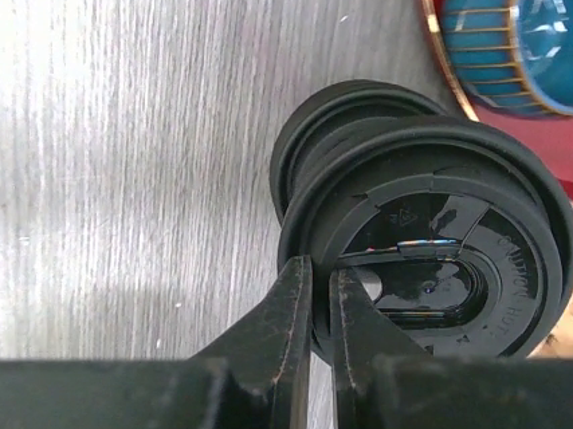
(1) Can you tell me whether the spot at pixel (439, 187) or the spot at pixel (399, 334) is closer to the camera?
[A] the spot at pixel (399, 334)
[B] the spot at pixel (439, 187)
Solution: A
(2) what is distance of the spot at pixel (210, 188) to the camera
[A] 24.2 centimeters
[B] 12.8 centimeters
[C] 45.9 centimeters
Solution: A
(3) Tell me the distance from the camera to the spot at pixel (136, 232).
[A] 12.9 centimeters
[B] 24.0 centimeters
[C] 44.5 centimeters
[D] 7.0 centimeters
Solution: B
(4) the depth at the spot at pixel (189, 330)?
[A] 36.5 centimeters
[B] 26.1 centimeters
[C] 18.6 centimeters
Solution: B
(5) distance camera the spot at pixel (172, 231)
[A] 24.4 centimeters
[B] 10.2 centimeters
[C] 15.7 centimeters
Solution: A
